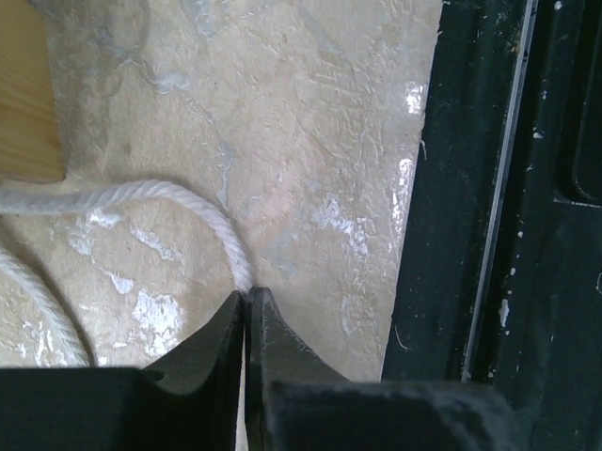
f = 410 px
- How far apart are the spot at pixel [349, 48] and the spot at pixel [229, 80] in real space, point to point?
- Estimated: 4.6 centimeters.
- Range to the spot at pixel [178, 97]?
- Depth: 14.9 centimeters.
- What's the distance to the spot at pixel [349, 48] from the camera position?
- Close to 15.3 centimeters.
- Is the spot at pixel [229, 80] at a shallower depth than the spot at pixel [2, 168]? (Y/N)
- N
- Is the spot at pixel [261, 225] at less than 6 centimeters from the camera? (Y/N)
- N
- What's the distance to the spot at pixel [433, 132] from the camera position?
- Its depth is about 15.9 centimeters.
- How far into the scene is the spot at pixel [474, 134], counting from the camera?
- Roughly 16.7 centimeters.
